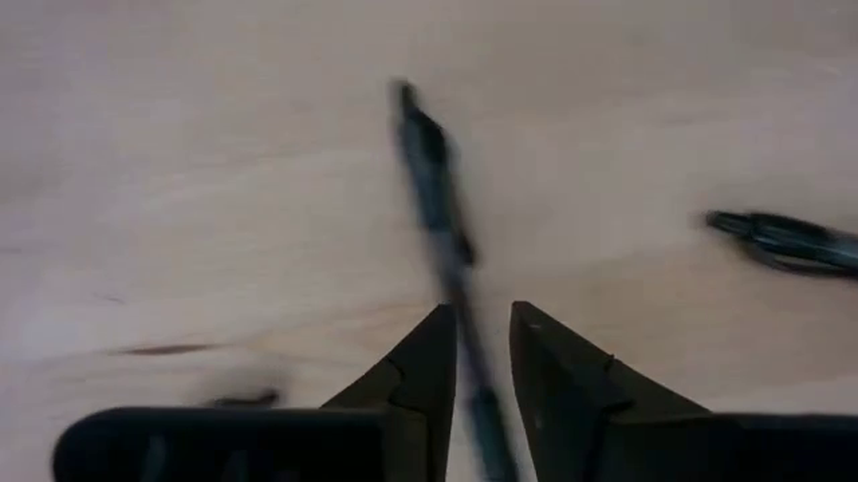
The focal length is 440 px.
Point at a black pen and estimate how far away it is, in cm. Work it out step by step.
Position in the image: (802, 248)
Endpoints: (776, 268), (789, 217)
Apparent size = sqrt((789 - 776)^2 + (268 - 217)^2) = 53 px
True size: about 1.5 cm
Depth = focal length * true size / apparent size = 440 * 1.5 / 53 = 12.5 cm
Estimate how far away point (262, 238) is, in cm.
12.5
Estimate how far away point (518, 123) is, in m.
0.122
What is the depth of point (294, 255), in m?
0.126
